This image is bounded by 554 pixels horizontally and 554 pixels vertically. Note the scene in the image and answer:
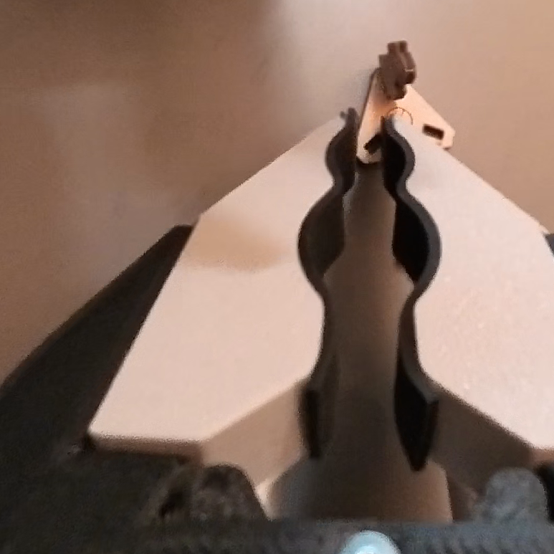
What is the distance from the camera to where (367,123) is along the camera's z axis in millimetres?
145

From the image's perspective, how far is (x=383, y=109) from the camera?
0.146 m

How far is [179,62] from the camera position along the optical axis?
0.147m

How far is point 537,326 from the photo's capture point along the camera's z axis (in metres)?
0.075

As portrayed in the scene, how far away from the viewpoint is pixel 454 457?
0.075 m

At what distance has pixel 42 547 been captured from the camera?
6.5 centimetres

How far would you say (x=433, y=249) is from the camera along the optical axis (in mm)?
91

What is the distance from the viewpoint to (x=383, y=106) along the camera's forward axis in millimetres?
146

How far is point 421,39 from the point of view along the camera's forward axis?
0.155 metres
